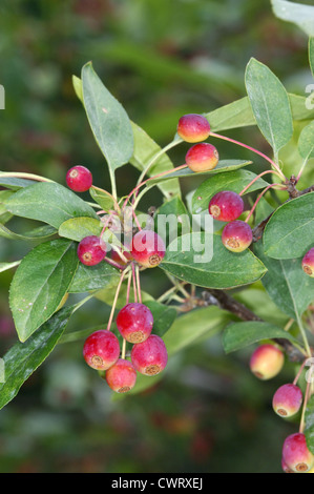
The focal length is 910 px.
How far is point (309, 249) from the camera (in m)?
0.27
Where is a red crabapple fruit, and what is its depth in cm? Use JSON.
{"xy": [150, 355], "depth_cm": 27.2}
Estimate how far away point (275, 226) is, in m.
0.27
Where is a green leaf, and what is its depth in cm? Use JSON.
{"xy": [107, 120], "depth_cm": 29.6}
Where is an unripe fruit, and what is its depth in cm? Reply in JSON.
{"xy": [134, 322], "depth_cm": 26.6}
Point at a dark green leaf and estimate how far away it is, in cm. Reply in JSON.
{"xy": [41, 284], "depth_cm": 26.7}
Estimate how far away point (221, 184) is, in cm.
28.1
